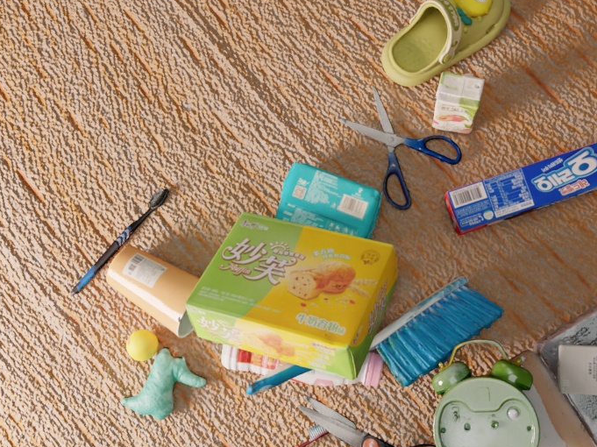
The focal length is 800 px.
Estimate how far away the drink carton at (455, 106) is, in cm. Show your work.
Opposite edges: (463, 74), (451, 131)
Physical size across the line of sight ≈ 7.3 cm
Size in pixels = √((463 - 451)² + (131 - 74)²) = 58 px
Depth = focal length · physical size / size in pixels = 800 · 7.3 / 58 = 100.7 cm
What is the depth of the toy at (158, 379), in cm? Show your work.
Opposite edges: (183, 357), (141, 414)
Physical size across the line of sight ≈ 9.1 cm
Size in pixels = √((183 - 141)² + (414 - 357)²) = 71 px
Depth = focal length · physical size / size in pixels = 800 · 9.1 / 71 = 102.5 cm
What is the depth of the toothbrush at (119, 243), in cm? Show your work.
Opposite edges: (167, 188), (76, 293)
Physical size across the line of sight ≈ 18.5 cm
Size in pixels = √((167 - 76)² + (293 - 188)²) = 139 px
Depth = focal length · physical size / size in pixels = 800 · 18.5 / 139 = 106.5 cm
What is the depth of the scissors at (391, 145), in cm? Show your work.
Opposite edges: (372, 87), (446, 162)
Physical size across the line of sight ≈ 13.8 cm
Size in pixels = √((446 - 372)² + (162 - 87)²) = 105 px
Depth = focal length · physical size / size in pixels = 800 · 13.8 / 105 = 105.1 cm
